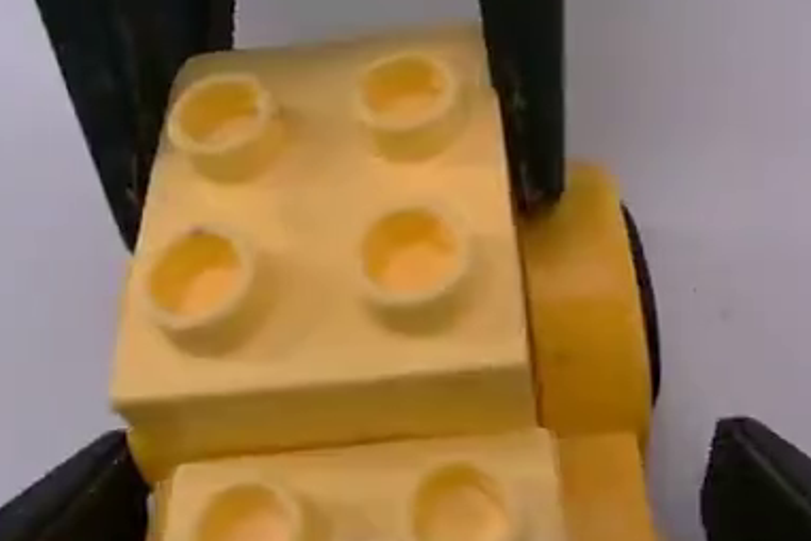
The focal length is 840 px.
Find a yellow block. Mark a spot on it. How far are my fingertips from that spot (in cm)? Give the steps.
Where the fingertips would meet: pixel (432, 473), depth ≈ 9.5 cm
Yellow block: pixel (590, 361), depth ≈ 8.2 cm
Ahead = object depth - fingertip depth = 8.2 - 9.5 = -1.3 cm
Right of the fingertips ≈ 1.5 cm
Down from the fingertips ≈ -1.6 cm
Straight-line distance = √(ahead² + right² + down²) = √((-1.3)² + 1.5² + (-1.6)²) = 2.5 cm
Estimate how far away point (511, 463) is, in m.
0.063
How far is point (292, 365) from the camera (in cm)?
6.4
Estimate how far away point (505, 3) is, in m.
0.074
